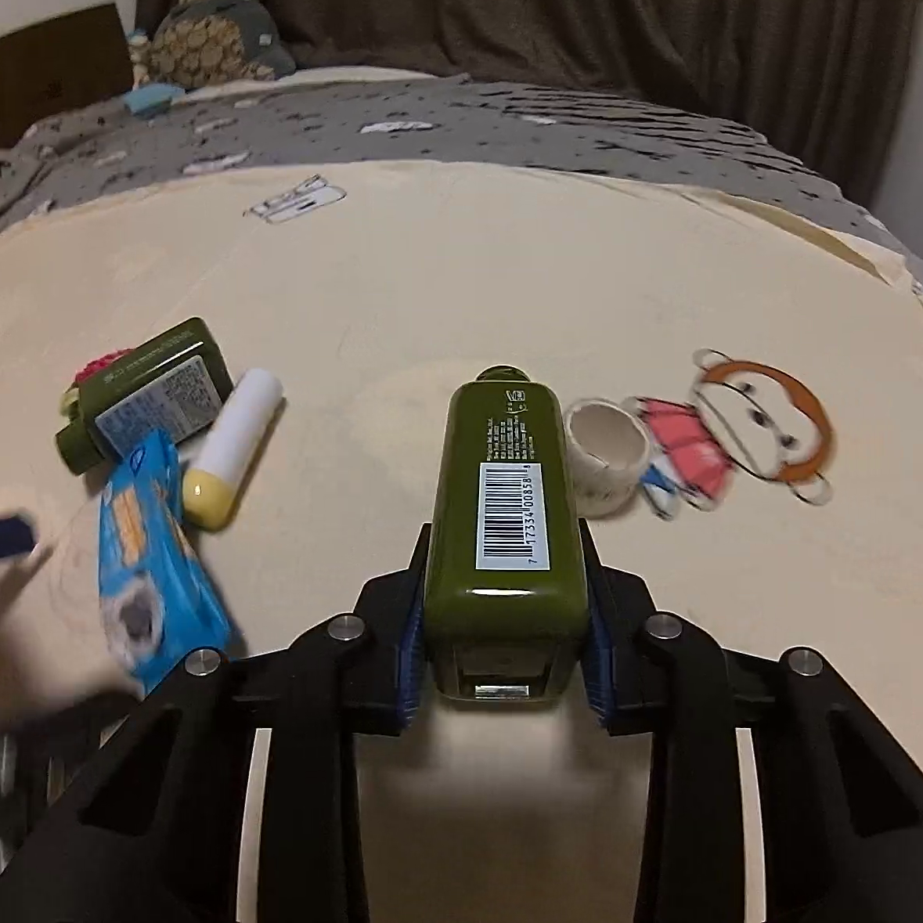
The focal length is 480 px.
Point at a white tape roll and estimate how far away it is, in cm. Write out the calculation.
Pixel: (606, 440)
Edge pixels: (601, 399), (619, 508)
Apparent size = sqrt((619 - 601)**2 + (508 - 399)**2) = 110 px
True size ~ 3.7 cm
Depth = focal length * true size / apparent size = 480 * 3.7 / 110 = 16.1 cm
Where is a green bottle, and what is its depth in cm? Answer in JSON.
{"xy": [506, 575], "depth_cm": 8.4}
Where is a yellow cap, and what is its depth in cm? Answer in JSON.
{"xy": [206, 497], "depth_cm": 14.0}
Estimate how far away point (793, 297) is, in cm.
27.8
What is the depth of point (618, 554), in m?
0.151
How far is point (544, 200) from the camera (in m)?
0.340
